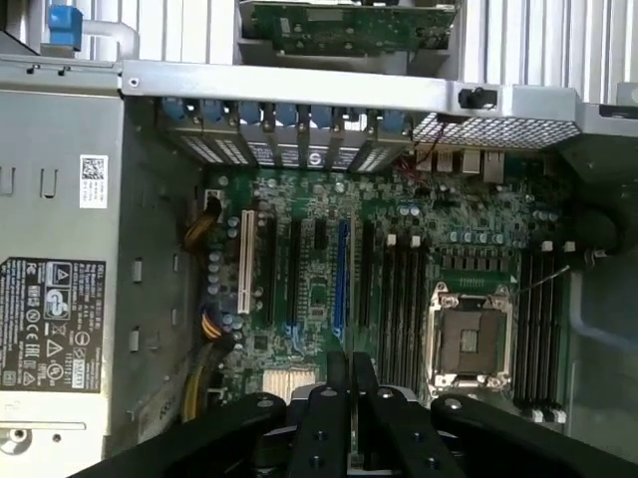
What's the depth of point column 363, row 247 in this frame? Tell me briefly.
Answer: Somewhere near 33.8 cm.
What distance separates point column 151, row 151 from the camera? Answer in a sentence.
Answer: I'd say 22.5 cm.
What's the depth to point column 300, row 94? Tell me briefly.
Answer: About 18.9 cm from the camera.
